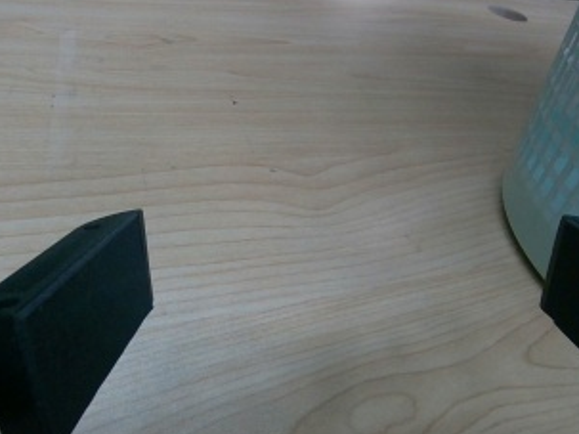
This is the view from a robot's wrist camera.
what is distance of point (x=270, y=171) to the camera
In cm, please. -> 21.2cm
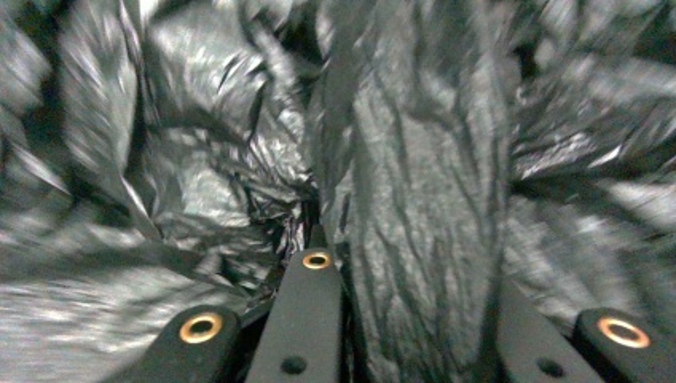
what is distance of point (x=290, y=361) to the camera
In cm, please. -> 5.4cm
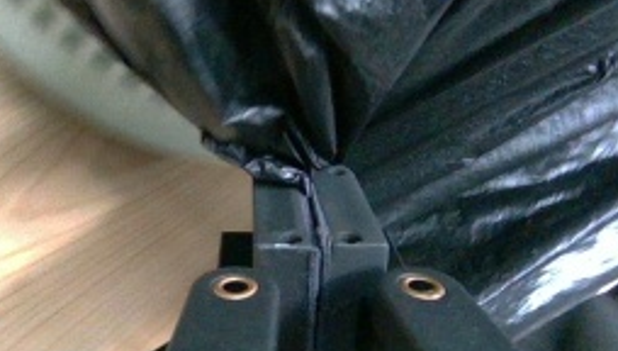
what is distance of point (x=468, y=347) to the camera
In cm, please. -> 6.4cm
